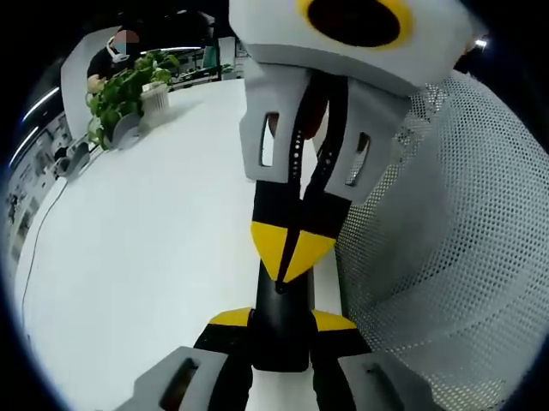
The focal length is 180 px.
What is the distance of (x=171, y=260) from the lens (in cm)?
14.4

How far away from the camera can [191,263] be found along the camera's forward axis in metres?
0.145

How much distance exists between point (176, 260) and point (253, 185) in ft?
0.400

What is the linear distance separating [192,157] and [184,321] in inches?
9.58

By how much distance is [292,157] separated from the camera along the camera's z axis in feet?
0.265

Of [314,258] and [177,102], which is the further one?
[177,102]

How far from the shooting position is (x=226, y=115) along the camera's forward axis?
1.275 feet

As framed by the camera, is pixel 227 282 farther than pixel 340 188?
Yes

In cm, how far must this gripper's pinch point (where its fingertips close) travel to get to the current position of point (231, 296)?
4.0

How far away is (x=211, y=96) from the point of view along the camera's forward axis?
589mm

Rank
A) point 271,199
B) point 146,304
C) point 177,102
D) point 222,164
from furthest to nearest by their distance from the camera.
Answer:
point 177,102, point 222,164, point 146,304, point 271,199

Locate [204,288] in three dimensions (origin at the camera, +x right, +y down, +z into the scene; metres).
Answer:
(-0.065, 0.055, 0.131)

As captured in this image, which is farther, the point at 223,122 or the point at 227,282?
the point at 223,122

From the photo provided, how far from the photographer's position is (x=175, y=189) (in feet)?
0.673

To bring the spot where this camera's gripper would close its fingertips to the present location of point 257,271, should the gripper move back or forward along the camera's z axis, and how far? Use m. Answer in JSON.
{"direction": "forward", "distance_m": 0.020}

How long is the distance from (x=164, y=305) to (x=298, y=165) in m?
0.149

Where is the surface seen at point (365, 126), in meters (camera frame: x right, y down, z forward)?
(0.036, -0.043, 0.067)

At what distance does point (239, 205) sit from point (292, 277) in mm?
108

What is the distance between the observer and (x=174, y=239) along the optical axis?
15.9 cm

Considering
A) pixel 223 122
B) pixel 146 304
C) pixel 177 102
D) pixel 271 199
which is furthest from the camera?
pixel 177 102

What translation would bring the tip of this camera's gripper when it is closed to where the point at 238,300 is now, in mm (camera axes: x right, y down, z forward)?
(-33, 10, 4)

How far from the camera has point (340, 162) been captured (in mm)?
77

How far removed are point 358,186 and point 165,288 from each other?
6.48 inches

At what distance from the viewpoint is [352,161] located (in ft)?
0.248

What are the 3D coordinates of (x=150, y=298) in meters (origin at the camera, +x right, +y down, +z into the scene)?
(-0.119, 0.068, 0.118)

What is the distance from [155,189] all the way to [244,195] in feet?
0.450

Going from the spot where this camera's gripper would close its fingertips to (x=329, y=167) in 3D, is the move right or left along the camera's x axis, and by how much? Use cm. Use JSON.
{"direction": "right", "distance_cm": 2.4}
